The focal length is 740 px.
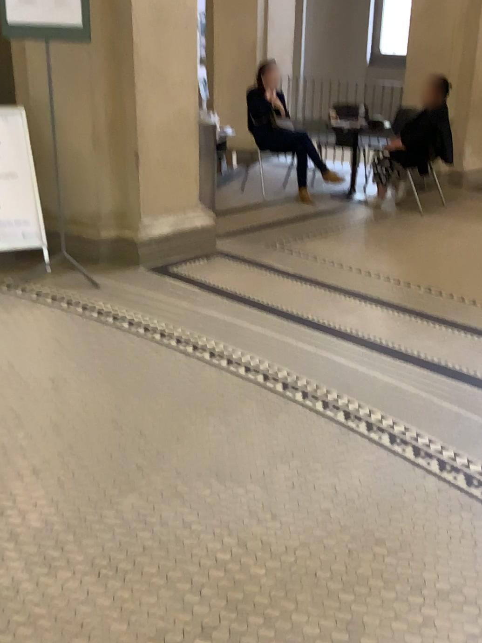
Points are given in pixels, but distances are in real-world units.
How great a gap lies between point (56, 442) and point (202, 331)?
50.6 inches

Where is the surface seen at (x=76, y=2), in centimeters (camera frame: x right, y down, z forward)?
(-92, -179, 428)

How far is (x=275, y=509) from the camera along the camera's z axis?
2.55 metres

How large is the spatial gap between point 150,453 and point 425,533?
107 cm

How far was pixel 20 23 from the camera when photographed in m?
4.29

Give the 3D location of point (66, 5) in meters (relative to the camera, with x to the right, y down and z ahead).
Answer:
(-0.97, -1.76, 4.25)

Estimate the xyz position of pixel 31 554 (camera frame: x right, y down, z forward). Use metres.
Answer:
(-0.65, 0.72, 2.32)

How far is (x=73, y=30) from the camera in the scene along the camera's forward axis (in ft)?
14.1

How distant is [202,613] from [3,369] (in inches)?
74.2

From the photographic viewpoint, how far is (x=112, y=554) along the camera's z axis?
7.60 feet

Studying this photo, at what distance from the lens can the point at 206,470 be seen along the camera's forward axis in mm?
2764

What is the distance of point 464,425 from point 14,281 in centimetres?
296

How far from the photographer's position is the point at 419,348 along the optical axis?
387cm

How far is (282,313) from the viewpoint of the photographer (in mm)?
4315

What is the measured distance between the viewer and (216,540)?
239 cm

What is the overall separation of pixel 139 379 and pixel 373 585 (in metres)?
1.62

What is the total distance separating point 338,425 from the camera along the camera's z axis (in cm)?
309
